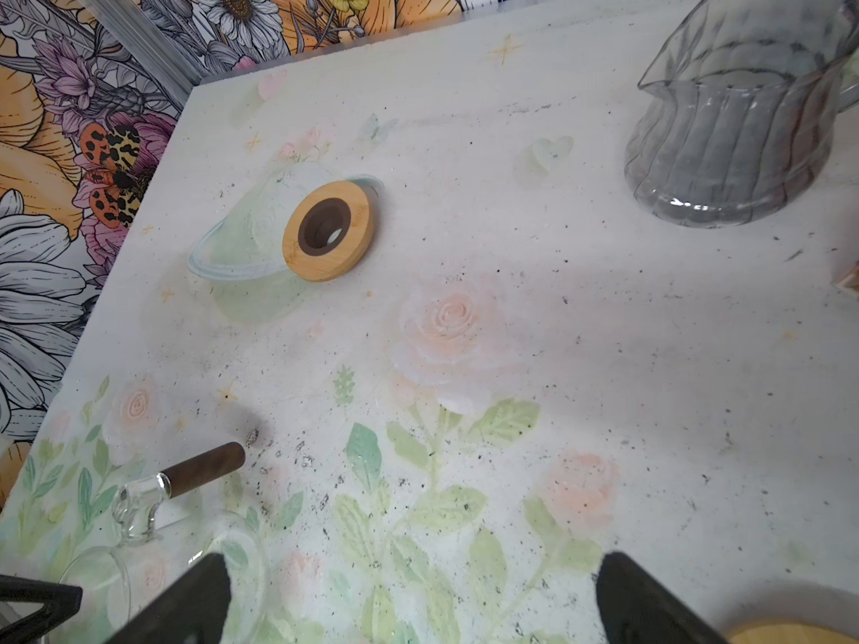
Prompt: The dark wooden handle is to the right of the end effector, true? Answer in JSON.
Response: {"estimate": false}

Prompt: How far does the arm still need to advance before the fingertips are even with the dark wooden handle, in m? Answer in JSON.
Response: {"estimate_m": 0.163}

